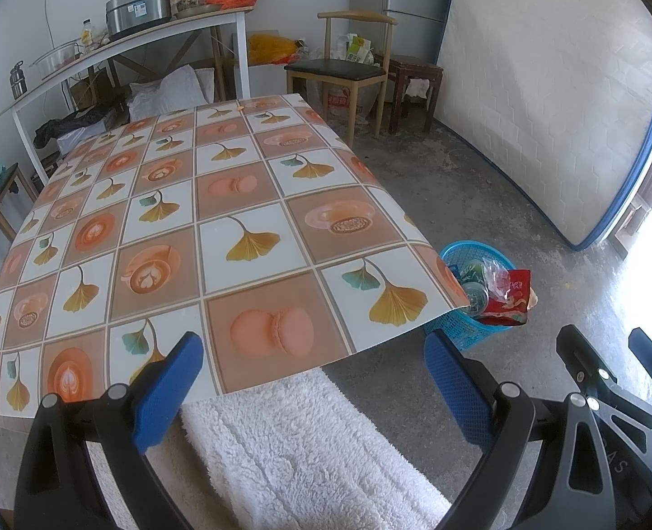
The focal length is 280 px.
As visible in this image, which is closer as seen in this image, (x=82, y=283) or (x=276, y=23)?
(x=82, y=283)

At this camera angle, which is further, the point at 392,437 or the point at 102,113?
the point at 102,113

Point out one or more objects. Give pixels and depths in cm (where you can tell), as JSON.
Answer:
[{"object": "white shaggy rug", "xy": [313, 458], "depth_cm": 16.7}, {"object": "table", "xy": [204, 223], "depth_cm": 27.0}, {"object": "cluttered shelf", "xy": [132, 28]}]

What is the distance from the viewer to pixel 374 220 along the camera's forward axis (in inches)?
10.91

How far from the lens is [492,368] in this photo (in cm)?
63.3

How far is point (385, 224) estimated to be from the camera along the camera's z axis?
27.4 centimetres

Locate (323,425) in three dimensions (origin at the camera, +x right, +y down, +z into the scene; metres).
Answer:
(-0.001, 0.122, 0.187)

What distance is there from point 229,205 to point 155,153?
0.243 meters

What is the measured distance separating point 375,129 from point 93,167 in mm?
1376

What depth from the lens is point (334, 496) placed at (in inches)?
5.83

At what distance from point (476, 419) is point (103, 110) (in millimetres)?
1573

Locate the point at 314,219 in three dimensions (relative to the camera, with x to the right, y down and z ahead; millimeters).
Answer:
(-11, -45, 275)

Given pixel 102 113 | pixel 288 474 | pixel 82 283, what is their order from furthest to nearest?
pixel 102 113 > pixel 82 283 > pixel 288 474

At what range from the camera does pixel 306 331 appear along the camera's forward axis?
198 millimetres

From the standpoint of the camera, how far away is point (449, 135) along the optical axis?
1534 millimetres

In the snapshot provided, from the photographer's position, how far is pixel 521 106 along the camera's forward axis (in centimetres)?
99.9

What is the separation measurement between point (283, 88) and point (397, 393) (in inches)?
73.08

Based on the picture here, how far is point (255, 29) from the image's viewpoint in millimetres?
1540
